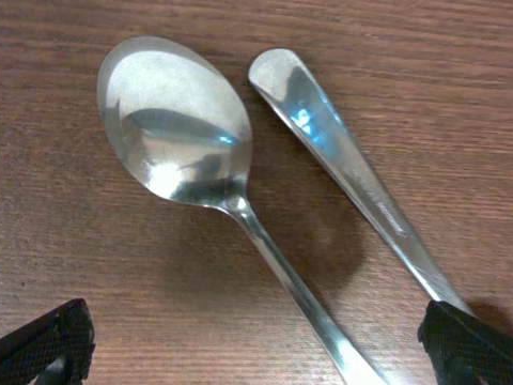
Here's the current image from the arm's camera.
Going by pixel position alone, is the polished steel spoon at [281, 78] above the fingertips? yes
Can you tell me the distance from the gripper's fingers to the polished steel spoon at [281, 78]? approximately 7.8 centimeters
